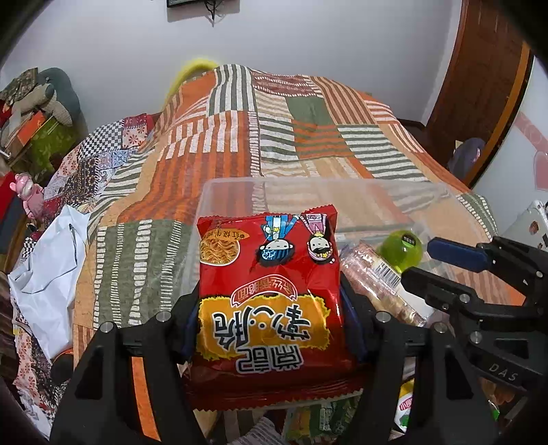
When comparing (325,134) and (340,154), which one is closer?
(340,154)

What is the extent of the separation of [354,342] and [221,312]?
2.21 inches

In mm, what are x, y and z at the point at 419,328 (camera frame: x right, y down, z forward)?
(59, 44, 63)

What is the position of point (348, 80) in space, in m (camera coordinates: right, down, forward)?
(0.555, -1.064, 1.259)

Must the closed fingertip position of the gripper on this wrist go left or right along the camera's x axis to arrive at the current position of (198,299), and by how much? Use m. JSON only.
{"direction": "left", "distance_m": 0.034}

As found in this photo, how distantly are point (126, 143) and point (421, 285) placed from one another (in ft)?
2.88

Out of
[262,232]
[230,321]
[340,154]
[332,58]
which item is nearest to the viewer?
[230,321]

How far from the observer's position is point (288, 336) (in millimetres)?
76

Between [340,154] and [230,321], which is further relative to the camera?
[340,154]

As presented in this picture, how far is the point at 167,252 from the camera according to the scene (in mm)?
185

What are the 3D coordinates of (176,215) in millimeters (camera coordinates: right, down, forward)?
(-108, -7, 214)

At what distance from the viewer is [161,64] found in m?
0.86

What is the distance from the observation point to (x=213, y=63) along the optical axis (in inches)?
38.33

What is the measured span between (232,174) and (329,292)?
0.27 metres

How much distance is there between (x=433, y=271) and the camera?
18.9cm

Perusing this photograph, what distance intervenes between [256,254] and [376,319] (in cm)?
6.4

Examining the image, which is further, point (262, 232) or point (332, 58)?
point (332, 58)

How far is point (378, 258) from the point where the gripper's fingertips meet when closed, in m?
0.10

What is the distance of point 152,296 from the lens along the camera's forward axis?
0.526ft

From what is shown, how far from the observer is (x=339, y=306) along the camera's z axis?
3.41 inches

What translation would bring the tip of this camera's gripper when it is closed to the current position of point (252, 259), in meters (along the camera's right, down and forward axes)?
(-0.011, -0.016, -0.030)

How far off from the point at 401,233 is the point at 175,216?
23.2 cm

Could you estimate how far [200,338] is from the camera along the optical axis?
0.235ft

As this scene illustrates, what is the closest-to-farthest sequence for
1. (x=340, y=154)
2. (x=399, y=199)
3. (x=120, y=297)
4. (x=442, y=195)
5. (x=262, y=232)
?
(x=262, y=232) → (x=120, y=297) → (x=399, y=199) → (x=442, y=195) → (x=340, y=154)

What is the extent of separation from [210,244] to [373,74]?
5.932 ft

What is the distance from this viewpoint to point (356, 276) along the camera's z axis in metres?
0.16

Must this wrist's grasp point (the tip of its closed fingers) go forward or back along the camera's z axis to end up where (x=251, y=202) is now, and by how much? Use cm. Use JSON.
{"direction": "forward", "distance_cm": 4.2}
